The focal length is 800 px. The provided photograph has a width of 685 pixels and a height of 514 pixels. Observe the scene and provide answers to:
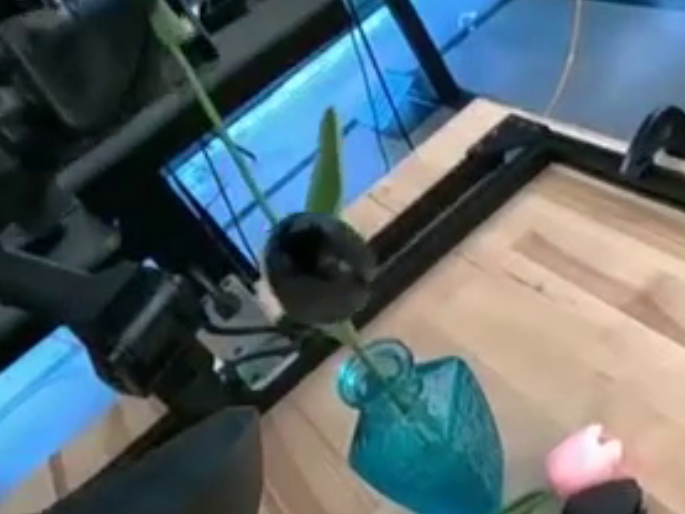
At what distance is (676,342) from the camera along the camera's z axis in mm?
499

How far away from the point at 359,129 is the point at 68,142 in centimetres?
269.0

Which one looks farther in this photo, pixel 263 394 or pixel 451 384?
pixel 263 394

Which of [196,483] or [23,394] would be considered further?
[23,394]

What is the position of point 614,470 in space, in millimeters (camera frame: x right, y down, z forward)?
(156, 123, 442)

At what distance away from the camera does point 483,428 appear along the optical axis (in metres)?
0.453

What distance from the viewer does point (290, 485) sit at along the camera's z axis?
1.978 ft

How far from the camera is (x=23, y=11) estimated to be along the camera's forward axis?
17.82 inches

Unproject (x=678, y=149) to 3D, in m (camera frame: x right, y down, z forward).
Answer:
(0.269, -0.086, 0.623)

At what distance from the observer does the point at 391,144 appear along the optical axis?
9.508 ft

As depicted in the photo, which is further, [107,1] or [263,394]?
[263,394]

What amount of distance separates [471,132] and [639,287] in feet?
1.053

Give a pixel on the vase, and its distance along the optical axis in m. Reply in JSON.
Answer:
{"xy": [424, 431], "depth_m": 0.425}

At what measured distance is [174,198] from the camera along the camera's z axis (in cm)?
102.1

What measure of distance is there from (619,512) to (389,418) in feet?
0.434

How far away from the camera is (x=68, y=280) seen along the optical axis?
59.0cm

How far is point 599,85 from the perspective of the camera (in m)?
2.488
